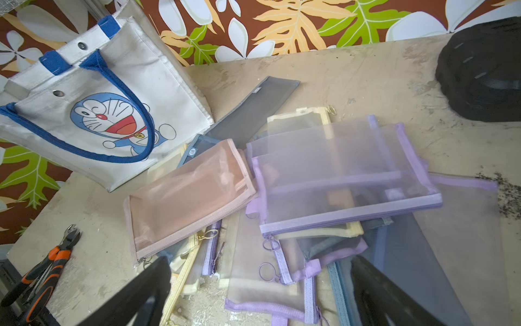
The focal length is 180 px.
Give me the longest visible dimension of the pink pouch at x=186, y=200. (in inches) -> 8.7 inches
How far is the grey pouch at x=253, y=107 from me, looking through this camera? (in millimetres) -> 444 millimetres
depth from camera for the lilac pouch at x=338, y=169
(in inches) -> 10.3 inches
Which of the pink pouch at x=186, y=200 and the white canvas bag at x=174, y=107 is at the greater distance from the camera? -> the white canvas bag
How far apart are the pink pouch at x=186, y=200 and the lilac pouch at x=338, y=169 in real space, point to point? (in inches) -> 10.2 inches
